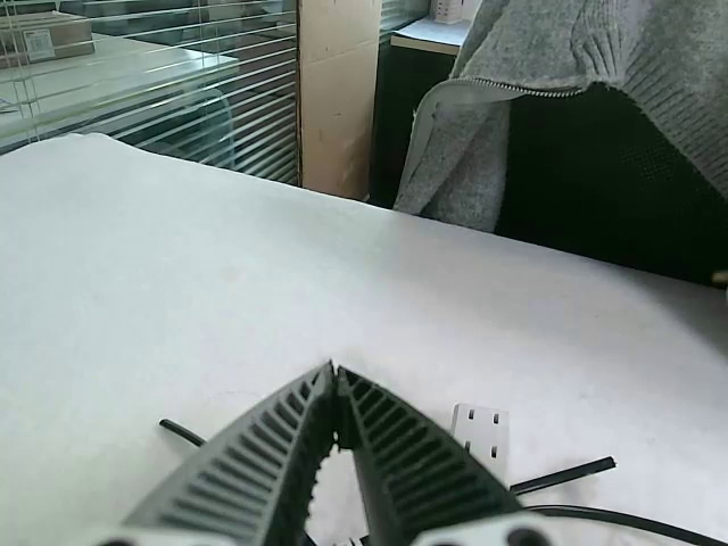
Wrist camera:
Is the camera more than 50 cm away from point column 292, row 89?
Answer: Yes
In terms of depth, which comes first from the camera: point column 214, row 473 or point column 452, row 155?
Answer: Point column 214, row 473
How far are point column 452, row 155 and point column 307, row 203 from each other?
Answer: About 14.3 cm
Which is closer to the camera if you compare point column 634, row 22 and point column 307, row 203?
Answer: Point column 634, row 22
Determine whether point column 609, row 377 or point column 10, row 464 is closer to the camera.
Answer: Point column 10, row 464
